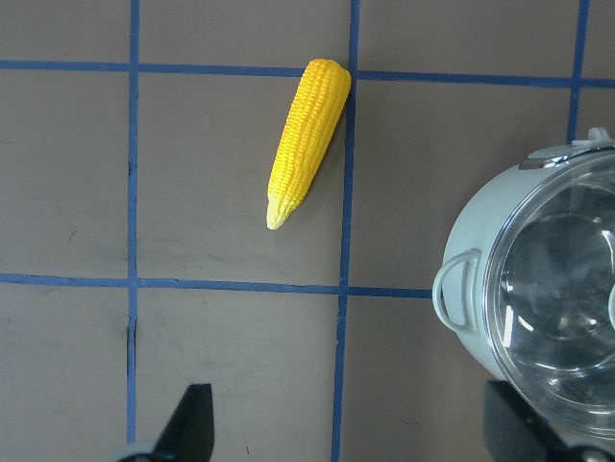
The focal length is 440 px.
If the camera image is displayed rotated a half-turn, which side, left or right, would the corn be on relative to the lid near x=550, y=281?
right
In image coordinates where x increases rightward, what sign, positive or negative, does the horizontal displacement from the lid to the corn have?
negative
